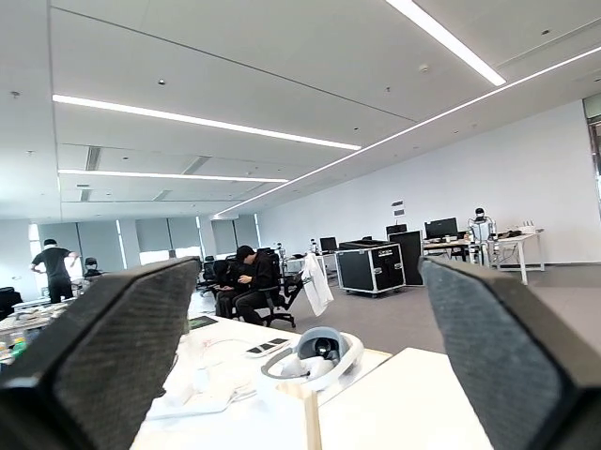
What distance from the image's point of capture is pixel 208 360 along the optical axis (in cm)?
97.9

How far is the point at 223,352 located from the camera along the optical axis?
1042mm

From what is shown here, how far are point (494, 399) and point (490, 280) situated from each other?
0.02 meters

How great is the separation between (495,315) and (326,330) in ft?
2.49

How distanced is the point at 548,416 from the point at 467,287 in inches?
1.05

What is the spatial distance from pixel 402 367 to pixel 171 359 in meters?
0.75

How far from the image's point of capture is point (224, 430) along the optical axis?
1.915 ft

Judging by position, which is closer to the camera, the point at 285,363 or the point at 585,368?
the point at 585,368

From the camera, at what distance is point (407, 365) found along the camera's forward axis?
720 mm

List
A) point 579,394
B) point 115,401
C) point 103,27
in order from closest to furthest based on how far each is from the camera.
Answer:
1. point 579,394
2. point 115,401
3. point 103,27

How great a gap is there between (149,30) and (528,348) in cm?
293.3

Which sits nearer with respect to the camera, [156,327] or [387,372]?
[156,327]

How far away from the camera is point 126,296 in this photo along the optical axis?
2.52 inches

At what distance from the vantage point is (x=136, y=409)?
0.222 ft

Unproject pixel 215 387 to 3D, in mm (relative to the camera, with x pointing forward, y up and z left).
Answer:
(724, -361, 232)

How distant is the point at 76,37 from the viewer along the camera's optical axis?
2094mm

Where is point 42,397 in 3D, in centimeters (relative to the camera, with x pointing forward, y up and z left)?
(4.5, -2.5, 4.2)

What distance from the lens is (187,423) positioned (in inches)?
24.90

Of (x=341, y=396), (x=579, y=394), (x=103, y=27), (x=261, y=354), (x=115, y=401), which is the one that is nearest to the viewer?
(x=579, y=394)

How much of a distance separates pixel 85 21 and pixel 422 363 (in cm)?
292.8

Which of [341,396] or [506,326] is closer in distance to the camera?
[506,326]

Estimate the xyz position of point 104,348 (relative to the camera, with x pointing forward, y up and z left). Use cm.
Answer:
(5.7, -2.1, 4.1)

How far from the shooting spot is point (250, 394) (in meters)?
0.71
